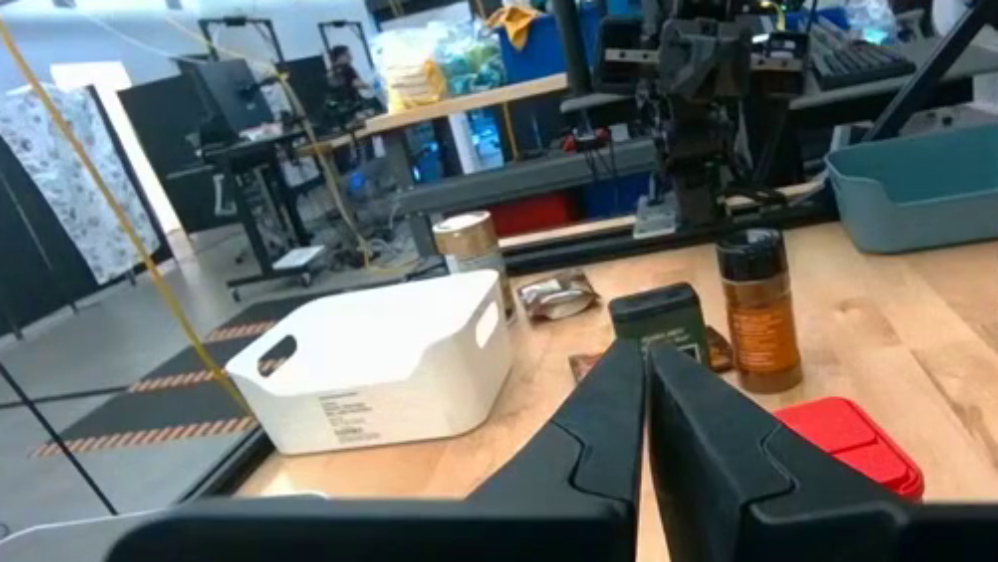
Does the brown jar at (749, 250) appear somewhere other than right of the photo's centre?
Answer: no
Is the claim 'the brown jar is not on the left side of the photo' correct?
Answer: yes
